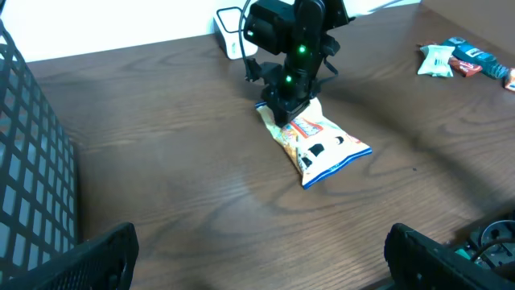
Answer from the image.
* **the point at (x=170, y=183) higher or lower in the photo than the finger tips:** higher
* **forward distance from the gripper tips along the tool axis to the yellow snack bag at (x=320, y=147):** 355 millimeters
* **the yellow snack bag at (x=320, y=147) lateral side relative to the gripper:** right
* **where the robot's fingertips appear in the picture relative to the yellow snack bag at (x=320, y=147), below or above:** below
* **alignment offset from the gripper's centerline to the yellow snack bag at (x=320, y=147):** right by 110 millimeters and down by 142 millimeters
